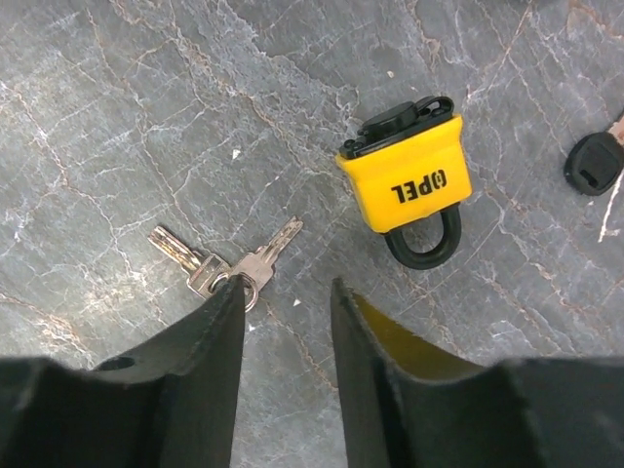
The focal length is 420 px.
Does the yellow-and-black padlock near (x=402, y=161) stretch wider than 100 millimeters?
nope
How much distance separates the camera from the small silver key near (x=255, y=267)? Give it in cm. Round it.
19 centimeters
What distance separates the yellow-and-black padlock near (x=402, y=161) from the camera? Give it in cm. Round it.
16 centimeters
